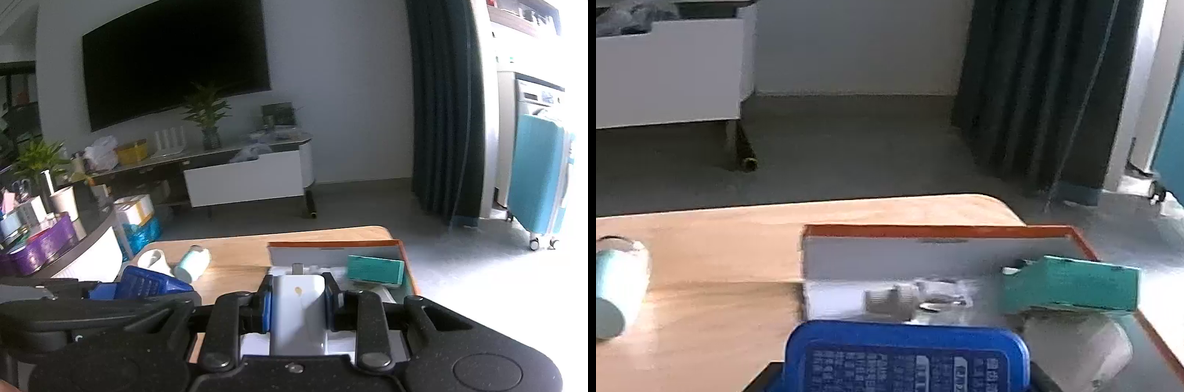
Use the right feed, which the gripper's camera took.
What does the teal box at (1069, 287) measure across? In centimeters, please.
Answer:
3 cm or so.
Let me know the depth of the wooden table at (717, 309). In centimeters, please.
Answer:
It's about 40 cm away.
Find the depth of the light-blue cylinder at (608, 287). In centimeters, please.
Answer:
The camera is 34 cm from the light-blue cylinder at (608, 287).
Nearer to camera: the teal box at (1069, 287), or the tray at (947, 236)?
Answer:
I'd say the teal box.
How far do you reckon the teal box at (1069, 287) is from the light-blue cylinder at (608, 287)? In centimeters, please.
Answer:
About 29 cm apart.
